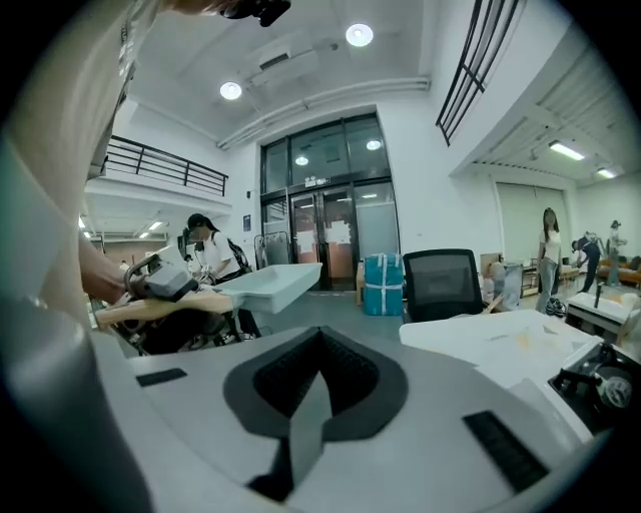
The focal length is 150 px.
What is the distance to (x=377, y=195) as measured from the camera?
3.233 metres

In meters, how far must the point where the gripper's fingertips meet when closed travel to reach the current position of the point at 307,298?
3.308

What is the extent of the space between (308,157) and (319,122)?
1057mm

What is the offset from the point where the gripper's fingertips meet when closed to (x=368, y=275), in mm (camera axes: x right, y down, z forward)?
(686, 263, 1996)

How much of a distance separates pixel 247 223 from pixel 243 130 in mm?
2727

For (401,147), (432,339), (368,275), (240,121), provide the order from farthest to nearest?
(240,121) → (401,147) → (368,275) → (432,339)

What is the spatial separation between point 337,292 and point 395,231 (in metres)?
1.906

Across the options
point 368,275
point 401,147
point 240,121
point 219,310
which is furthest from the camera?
point 240,121

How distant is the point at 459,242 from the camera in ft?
8.049

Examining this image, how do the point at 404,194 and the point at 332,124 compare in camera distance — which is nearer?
the point at 404,194

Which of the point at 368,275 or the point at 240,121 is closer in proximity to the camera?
the point at 368,275

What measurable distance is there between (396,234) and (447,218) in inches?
44.61

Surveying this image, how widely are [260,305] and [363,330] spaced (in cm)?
188.3

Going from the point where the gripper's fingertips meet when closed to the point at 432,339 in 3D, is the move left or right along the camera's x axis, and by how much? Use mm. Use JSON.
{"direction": "right", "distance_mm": 330}

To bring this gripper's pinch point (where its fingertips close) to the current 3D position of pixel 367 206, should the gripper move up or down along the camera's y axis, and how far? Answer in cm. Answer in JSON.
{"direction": "up", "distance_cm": 110.7}

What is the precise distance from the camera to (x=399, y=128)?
262.7cm

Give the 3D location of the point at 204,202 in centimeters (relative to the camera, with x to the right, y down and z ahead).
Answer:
(-310.6, -134.4, 338.9)

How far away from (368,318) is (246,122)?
5.557 m

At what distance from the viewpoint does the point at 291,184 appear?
149.91 inches

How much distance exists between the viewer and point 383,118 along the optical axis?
2.712m

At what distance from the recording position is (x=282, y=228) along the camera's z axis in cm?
387.3

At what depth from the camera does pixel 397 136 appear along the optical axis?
266.9cm

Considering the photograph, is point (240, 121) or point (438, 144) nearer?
point (438, 144)

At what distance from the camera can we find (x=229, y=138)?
11.382 ft

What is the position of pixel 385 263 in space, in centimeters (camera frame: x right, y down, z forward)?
(90.3, 14.1, 202.7)

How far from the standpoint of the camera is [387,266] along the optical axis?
2020mm

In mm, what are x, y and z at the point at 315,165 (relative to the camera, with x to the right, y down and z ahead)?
(-118, -2246, 3597)
